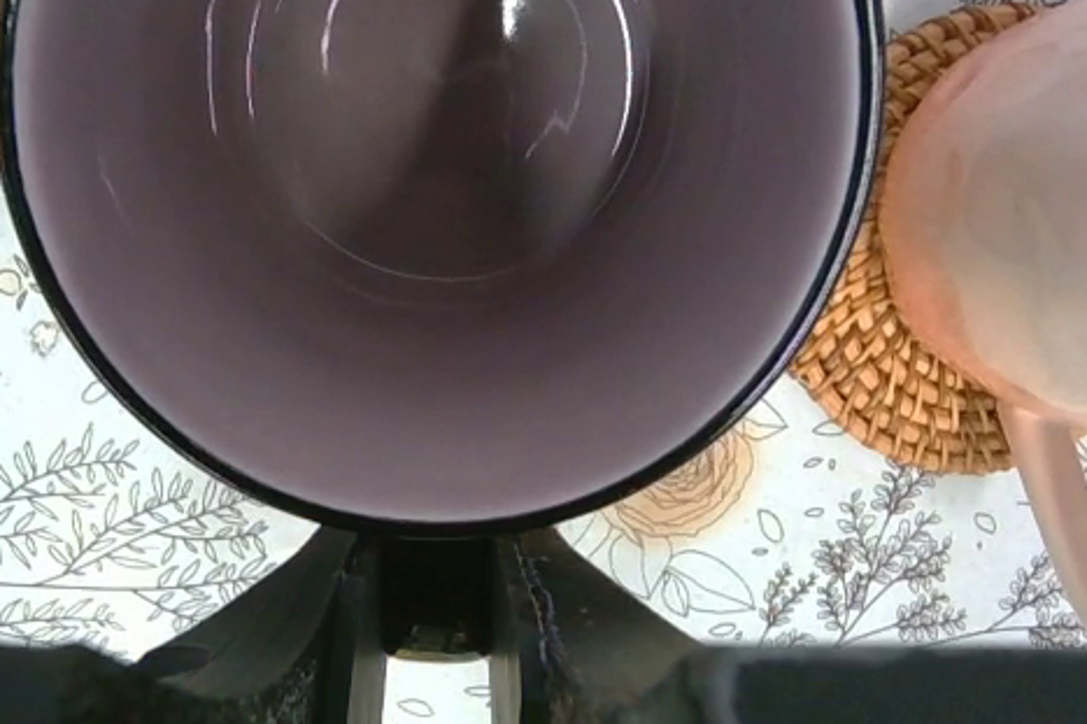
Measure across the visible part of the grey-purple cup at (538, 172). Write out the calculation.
Physical size ≈ 8.9 cm
Opposite edges: (3, 172), (869, 172)
Size in the image = 869 − 3 = 866 px
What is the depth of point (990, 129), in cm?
16.1
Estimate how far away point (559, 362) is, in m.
0.122
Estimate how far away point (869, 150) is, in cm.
9.5
